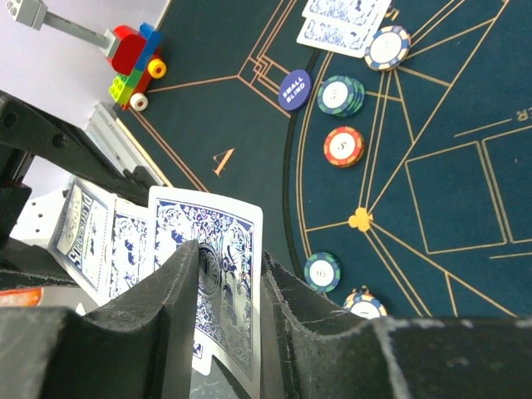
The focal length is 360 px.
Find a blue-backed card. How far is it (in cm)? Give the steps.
Location: (81, 237)
Edge pixels: (77, 282), (85, 181)
Size in the image = √((85 − 77)² + (282 − 181)²) = 101 px
True size ≈ 6.3 cm
Distance = focal length × true size / size in the image = 360 × 6.3 / 101 = 22.5 cm
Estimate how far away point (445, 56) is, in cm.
32.6
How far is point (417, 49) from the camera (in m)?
0.34
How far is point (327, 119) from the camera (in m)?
0.40
